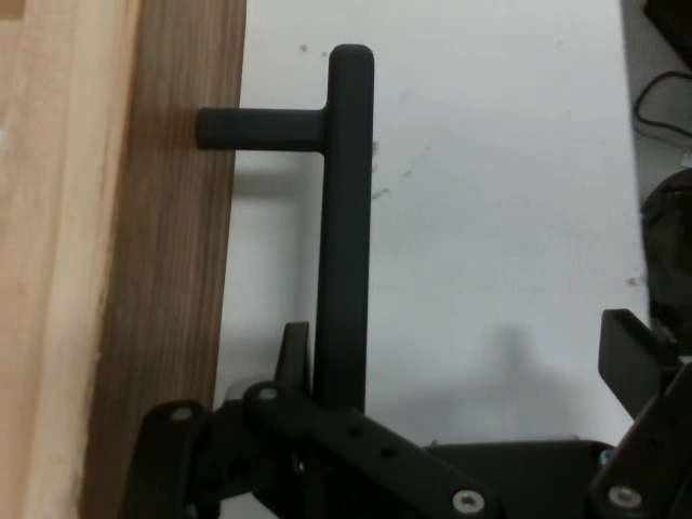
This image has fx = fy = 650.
The distance between the lens and the handle at 343,227 is 182 millimeters.
Pixel 570,423 has a depth from the camera of 234 millimeters.
Looking at pixel 375,289 and pixel 54,351, what sits nearer the lens is pixel 54,351.
Along the camera's viewing axis, pixel 277,344 is 242 millimeters out.
The actual distance between pixel 277,344 and pixel 403,128 is close to 102 millimeters.
The handle at 343,227 lies at a distance from pixel 570,423 of about 117 millimeters.
In camera coordinates, pixel 403,128 has a depth of 268 millimeters.
In camera coordinates, pixel 529,169 has a depth of 261 millimeters.
